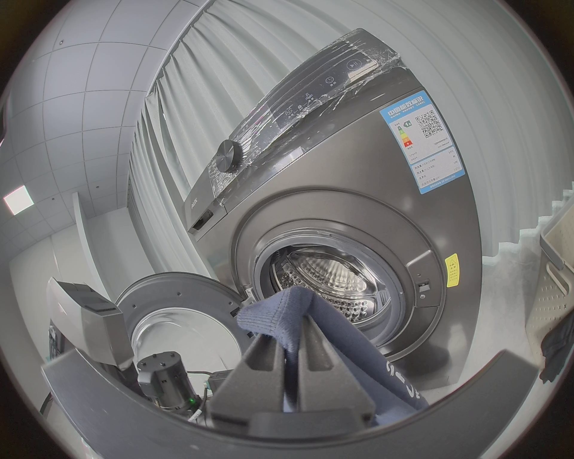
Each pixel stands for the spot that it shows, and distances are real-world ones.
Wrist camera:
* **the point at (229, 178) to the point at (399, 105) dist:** 0.289 m
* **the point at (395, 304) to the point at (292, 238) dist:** 0.215 m
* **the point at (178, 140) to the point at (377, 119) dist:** 1.519 m
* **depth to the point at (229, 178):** 0.277 m
